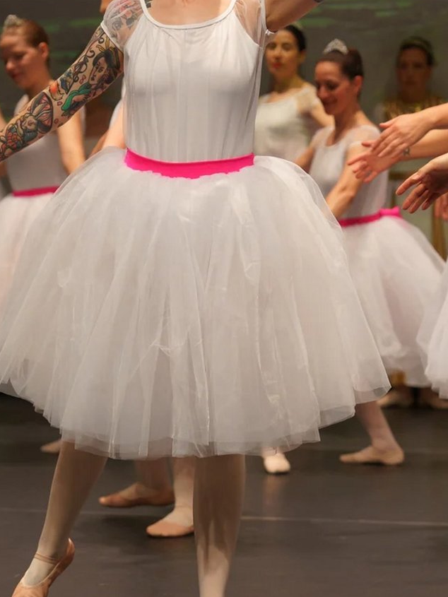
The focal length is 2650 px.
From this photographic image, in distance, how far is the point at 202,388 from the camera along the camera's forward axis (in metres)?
4.78

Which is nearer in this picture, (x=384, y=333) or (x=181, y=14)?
(x=181, y=14)

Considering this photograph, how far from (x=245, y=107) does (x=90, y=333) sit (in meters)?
0.56

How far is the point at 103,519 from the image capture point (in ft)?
24.6

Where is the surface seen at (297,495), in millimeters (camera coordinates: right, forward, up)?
(225, 8101, -602)

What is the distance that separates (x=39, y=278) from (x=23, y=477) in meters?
3.47

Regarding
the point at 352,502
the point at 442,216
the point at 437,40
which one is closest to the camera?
the point at 352,502

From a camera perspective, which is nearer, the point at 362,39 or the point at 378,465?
the point at 378,465

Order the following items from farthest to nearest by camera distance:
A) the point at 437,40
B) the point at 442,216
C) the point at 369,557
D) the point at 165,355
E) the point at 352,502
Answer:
the point at 437,40
the point at 442,216
the point at 352,502
the point at 369,557
the point at 165,355

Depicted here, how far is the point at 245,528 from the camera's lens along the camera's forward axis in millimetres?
7190

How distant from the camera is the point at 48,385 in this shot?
17.0ft

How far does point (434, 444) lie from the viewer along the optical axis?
9.79m

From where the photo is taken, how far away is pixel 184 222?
16.4 feet

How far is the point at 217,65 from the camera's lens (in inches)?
202

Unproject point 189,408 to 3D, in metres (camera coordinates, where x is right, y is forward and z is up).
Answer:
(-0.06, 4.78, -0.20)

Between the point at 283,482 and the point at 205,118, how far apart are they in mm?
3493

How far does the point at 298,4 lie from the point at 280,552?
2013mm

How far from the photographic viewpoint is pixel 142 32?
17.4ft

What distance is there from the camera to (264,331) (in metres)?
4.89

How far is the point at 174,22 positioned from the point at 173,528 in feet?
7.06

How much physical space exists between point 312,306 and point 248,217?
21cm

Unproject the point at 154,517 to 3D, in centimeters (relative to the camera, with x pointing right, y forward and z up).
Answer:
(-20, 755, -62)

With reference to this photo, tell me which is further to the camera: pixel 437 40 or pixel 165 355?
pixel 437 40
